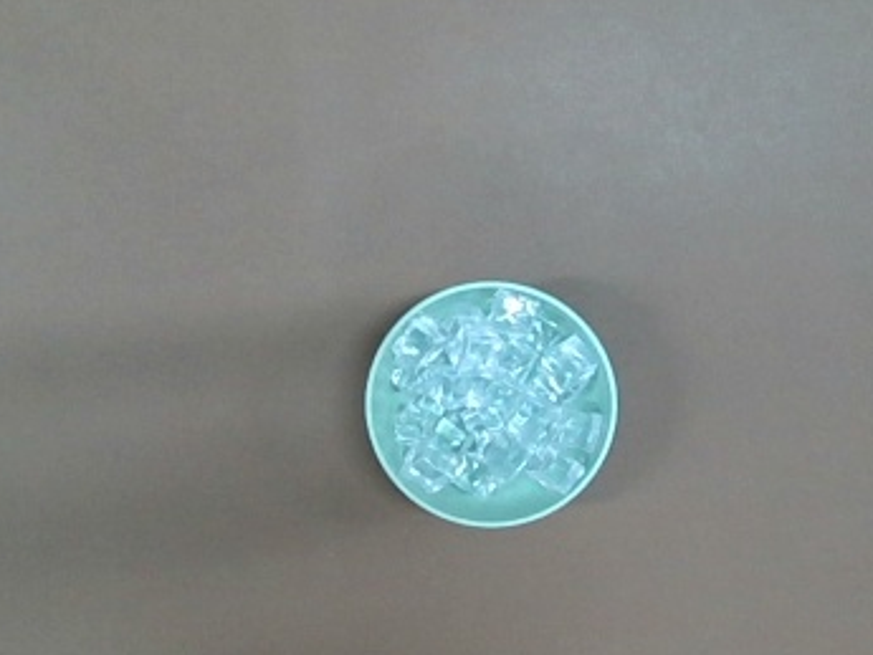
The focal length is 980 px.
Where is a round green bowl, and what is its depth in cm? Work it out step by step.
Position in the image: (522, 499)
Edge pixels: (365, 404), (616, 404)
Size in the image = 616 − 365 = 251 px
True size ≈ 13.5 cm
Depth = focal length × true size ÷ size in the image = 980 × 13.5 ÷ 251 = 52.7 cm
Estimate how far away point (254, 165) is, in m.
0.551
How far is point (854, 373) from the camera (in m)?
0.569
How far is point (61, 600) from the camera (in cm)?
60.7
